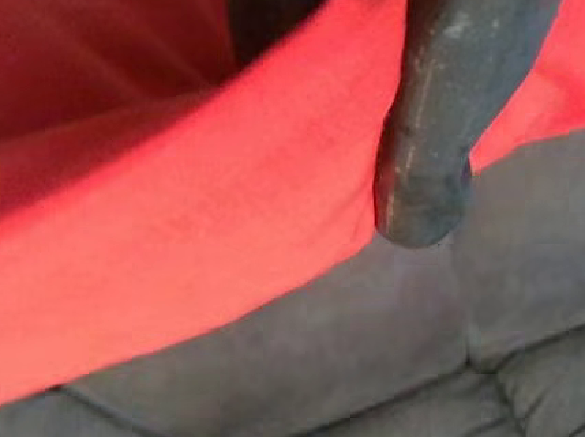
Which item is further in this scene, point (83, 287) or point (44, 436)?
point (44, 436)

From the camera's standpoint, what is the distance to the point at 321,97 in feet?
0.19

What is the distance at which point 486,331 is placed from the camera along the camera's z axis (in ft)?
2.47

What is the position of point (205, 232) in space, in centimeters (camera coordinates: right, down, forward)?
(-1.1, 0.2, 6.8)

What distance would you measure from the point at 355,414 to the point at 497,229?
42.5 cm

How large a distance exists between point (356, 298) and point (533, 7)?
55.9 cm

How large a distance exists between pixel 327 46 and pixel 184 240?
2.9 cm

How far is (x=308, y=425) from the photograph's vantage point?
2.732ft

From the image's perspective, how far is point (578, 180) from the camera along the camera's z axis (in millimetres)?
532

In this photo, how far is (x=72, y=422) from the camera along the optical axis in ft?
2.05

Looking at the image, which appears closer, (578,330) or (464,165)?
(464,165)

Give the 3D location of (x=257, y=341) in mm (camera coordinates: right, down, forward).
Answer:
(-39, 139, 605)

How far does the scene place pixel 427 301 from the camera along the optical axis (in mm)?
647

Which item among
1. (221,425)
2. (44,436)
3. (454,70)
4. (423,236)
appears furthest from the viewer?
(221,425)

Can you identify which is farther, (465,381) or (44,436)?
(465,381)

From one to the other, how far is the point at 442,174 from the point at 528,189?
514 millimetres

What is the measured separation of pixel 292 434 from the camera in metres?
0.85

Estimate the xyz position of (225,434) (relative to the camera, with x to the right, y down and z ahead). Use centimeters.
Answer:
(-9.9, 32.3, 79.5)

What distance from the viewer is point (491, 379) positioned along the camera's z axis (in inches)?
33.18

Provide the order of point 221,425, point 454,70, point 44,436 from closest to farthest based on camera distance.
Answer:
point 454,70
point 44,436
point 221,425

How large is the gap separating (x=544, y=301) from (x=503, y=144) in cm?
67.4

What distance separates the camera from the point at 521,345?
0.81 meters

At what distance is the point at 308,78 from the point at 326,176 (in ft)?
0.05
